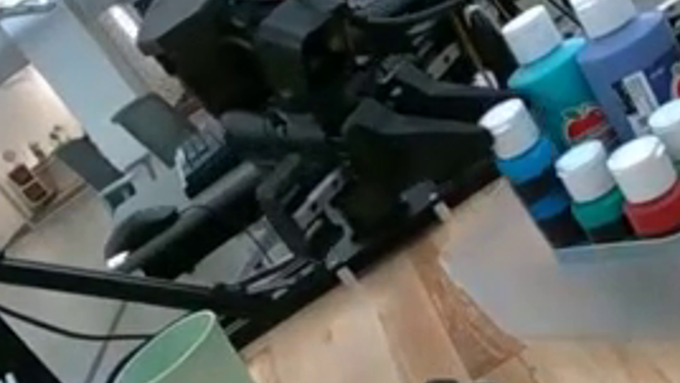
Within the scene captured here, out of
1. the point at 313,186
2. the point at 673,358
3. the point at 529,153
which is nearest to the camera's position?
the point at 673,358

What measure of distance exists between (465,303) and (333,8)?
0.779ft

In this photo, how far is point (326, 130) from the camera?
48.7 cm

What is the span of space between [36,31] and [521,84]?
4796 mm

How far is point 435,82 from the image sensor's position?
0.481m

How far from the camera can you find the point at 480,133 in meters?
0.440

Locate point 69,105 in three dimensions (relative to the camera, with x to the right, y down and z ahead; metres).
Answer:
(-1.547, -0.485, 4.915)

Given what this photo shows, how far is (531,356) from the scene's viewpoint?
1.577 ft

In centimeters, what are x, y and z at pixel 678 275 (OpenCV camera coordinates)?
(16.1, 4.0, 38.0)

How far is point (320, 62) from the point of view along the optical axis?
0.476 m

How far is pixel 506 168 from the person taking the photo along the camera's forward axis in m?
0.446

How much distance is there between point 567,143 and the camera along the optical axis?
0.462 meters

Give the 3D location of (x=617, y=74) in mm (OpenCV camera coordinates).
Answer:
(143, -59, 421)

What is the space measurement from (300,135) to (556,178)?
15.5 centimetres

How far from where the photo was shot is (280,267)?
0.896 meters

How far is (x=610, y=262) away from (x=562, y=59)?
11.7 centimetres

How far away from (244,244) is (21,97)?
13.442ft

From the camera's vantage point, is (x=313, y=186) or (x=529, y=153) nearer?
(x=529, y=153)

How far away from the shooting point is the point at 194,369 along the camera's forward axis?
0.516m

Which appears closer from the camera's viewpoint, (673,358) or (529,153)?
(673,358)

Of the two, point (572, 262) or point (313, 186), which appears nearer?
point (572, 262)

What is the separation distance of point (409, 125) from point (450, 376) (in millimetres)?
168

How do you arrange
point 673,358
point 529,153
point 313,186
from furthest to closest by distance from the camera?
point 313,186 > point 529,153 > point 673,358
